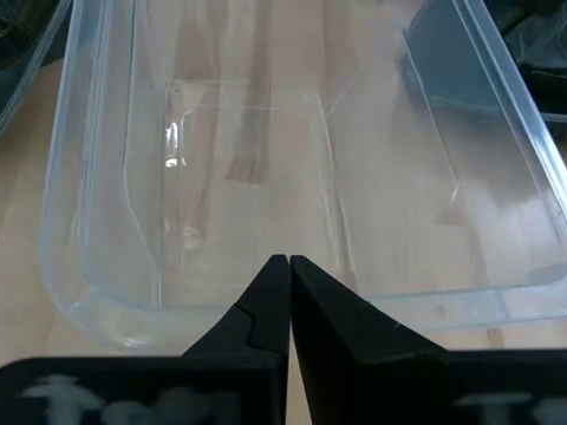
**How far does the camera sit from the spot at pixel [189, 209], in inches? Round it. Don't use digits.**
Eleven inches

**Between the spot at pixel [110, 151] and the spot at pixel [144, 275], how far is it, in inches? Round it. Don't use digits.**
Four inches

**Of the spot at pixel [565, 378] and the spot at pixel [495, 141], which lies nearer to the camera?**
The spot at pixel [565, 378]

**Depth of the spot at pixel [144, 275] from the viewer, in inches? Round it. Don't use digits.**
Ten inches

**I'm trying to figure out how much farther back the spot at pixel [157, 278] is than the spot at pixel [285, 301]. Any idea, in inches? Round it. Don't use digits.**
Seven inches

